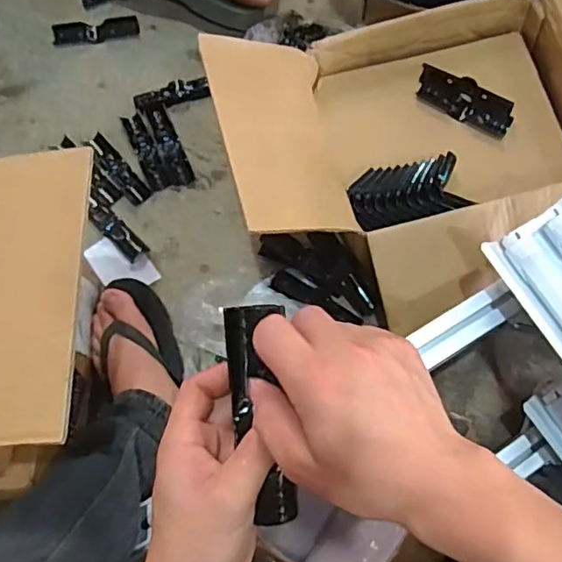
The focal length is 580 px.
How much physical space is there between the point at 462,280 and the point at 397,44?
351 mm

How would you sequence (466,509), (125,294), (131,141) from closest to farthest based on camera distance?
1. (466,509)
2. (125,294)
3. (131,141)

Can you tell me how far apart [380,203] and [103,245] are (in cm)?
39.7

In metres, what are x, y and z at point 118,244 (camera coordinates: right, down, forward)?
(-0.218, -0.049, 0.839)

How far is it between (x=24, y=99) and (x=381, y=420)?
866mm

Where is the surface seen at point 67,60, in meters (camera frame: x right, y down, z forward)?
(-0.321, -0.336, 0.956)

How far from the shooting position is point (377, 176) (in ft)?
2.321

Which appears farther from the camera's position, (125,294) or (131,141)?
(131,141)

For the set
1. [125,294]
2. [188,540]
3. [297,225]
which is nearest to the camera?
[188,540]

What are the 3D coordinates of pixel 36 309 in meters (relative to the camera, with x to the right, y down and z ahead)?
(-0.199, 0.026, 0.510)

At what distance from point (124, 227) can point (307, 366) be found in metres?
0.613

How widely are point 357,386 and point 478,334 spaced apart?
0.359m

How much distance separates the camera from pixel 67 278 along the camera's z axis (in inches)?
20.10

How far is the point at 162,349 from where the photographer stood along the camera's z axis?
0.747m

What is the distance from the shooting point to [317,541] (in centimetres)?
63.3

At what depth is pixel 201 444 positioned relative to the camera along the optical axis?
339mm

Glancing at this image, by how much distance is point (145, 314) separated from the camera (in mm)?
756

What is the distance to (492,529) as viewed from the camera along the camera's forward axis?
26.2 cm

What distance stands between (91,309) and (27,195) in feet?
0.792

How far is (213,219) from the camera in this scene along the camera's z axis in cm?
83.8

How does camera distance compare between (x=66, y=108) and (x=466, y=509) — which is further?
(x=66, y=108)

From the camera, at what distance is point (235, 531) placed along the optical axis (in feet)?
1.007
